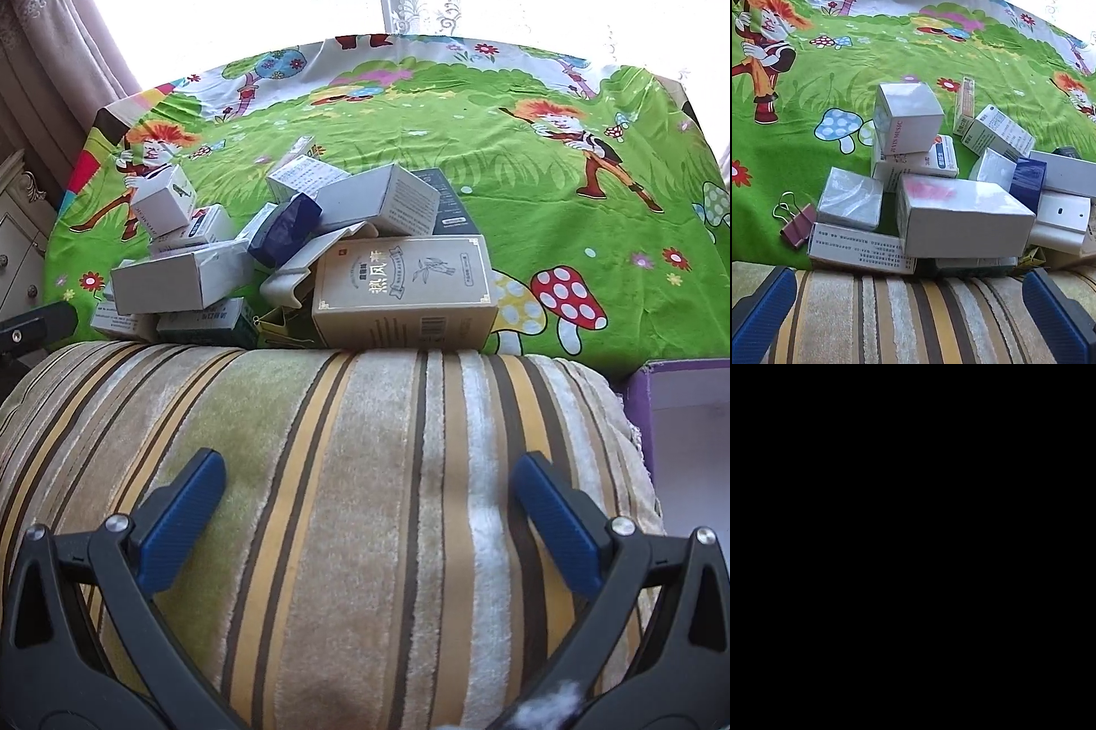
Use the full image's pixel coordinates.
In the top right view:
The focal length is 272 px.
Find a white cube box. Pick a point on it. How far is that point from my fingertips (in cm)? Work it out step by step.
Where the fingertips would meet: pixel (908, 260), depth: about 13.1 cm
White cube box: pixel (909, 117), depth: about 18.3 cm
Forward = object depth - fingertip depth = 18.3 - 13.1 = 5.2 cm
Right of the fingertips: about 0.0 cm
Down from the fingertips: about -8.5 cm
Distance = sqrt(forward^2 + right^2 + down^2) = sqrt(5.2^2 + 0.0^2 + (-8.5)^2) = 10.0 cm
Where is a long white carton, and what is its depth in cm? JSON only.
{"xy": [962, 219], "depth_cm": 16.5}
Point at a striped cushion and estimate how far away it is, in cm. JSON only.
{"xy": [914, 361], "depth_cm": 11.9}
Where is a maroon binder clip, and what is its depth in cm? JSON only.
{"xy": [796, 222], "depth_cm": 19.7}
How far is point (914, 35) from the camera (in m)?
0.417
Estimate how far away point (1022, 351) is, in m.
0.129
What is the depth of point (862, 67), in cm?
32.9
